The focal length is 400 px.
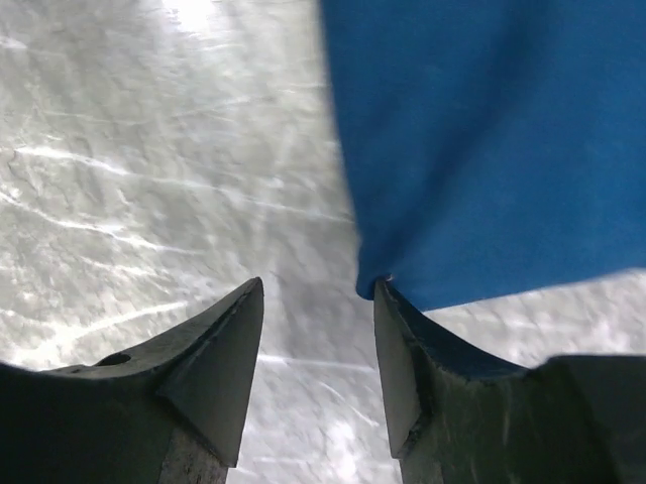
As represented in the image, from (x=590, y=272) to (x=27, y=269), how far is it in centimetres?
24.6

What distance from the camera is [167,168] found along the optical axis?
5.96 inches

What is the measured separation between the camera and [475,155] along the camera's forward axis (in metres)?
0.15

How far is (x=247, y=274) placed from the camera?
0.17 metres

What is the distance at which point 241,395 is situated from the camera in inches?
4.55

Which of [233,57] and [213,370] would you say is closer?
[213,370]

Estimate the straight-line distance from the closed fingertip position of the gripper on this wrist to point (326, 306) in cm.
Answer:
3.3

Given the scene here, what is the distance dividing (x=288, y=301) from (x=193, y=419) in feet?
0.34

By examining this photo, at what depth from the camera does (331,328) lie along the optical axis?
0.609 ft

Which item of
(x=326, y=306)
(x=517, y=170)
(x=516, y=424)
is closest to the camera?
(x=516, y=424)

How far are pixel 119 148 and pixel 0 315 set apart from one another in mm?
104

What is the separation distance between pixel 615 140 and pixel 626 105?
0.042 feet

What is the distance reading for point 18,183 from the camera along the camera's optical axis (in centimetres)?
15.3

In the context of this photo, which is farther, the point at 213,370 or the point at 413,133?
the point at 413,133

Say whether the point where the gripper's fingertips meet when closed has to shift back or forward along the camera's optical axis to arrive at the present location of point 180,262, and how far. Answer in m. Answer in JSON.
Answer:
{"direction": "forward", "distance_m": 0.020}

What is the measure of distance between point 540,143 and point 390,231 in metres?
0.07

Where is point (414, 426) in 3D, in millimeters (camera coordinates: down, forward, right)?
(35, 75, 16)

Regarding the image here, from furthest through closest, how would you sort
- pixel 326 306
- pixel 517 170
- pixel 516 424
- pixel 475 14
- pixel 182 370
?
pixel 326 306 → pixel 517 170 → pixel 475 14 → pixel 182 370 → pixel 516 424

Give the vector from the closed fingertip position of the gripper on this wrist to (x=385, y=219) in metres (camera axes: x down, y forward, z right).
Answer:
(-0.027, 0.012, 0.027)

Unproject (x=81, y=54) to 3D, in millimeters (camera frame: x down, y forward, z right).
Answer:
(-63, 134, -85)

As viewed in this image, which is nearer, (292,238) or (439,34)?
(439,34)

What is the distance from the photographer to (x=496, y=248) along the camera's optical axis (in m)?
0.17

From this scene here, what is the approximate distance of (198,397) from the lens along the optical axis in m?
0.08

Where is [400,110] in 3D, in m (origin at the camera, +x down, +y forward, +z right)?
(-0.047, 0.144, 0.025)

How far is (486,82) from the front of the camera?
0.14m

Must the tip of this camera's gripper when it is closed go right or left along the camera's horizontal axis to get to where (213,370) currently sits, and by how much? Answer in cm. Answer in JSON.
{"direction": "left", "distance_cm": 2.1}

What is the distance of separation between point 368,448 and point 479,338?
0.09m
